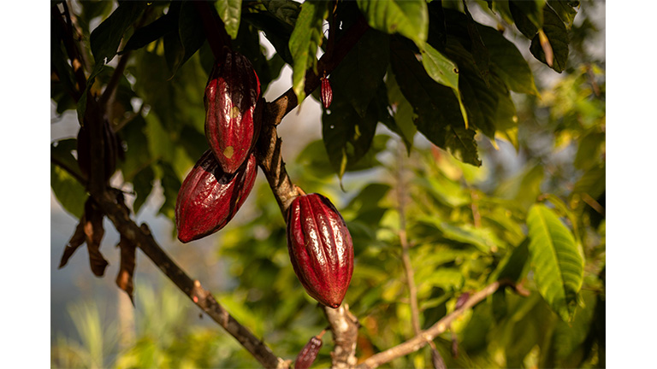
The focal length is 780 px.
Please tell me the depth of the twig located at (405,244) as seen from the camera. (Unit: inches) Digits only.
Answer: 67.2
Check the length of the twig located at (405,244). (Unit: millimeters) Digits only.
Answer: 400
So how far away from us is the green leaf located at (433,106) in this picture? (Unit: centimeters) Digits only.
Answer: 114.4
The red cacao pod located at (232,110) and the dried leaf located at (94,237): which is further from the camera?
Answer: dried leaf
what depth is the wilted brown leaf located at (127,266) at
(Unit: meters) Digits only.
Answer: 1.222
